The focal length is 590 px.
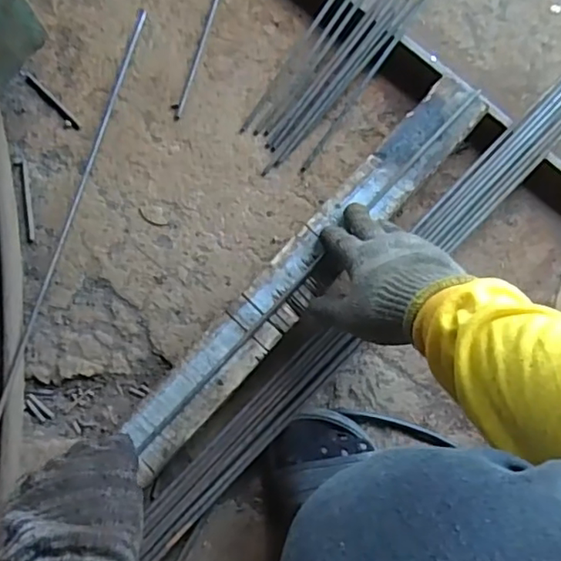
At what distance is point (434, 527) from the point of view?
0.163m

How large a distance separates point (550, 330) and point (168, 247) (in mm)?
402

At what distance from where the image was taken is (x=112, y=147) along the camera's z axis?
641 mm

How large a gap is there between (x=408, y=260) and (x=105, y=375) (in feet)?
1.080

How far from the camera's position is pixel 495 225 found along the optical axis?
0.626 metres

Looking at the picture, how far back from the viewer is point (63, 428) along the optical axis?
0.589 meters

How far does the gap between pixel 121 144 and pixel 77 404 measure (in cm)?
27.9

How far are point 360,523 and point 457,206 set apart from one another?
18.54 inches

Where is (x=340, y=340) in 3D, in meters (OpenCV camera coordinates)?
(0.058, 0.058, 0.569)

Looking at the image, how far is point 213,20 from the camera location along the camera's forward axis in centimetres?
67.6

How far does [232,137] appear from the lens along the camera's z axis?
646 millimetres

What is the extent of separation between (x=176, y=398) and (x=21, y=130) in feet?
1.135

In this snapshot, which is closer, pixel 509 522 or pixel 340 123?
pixel 509 522

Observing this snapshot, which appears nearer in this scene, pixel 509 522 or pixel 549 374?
pixel 509 522

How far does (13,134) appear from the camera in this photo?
2.095 ft

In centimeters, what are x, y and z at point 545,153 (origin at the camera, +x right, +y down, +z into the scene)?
(27.4, -13.1, 60.7)

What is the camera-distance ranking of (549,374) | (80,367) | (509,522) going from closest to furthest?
(509,522) < (549,374) < (80,367)

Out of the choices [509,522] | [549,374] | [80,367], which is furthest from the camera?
[80,367]

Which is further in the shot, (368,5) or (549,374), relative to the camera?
(368,5)

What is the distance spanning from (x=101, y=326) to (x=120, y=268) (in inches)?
2.46

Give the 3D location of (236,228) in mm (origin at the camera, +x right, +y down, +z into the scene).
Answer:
(-47, -55, 627)

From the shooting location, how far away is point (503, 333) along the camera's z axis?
0.350 metres

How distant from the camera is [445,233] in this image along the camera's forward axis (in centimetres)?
59.2
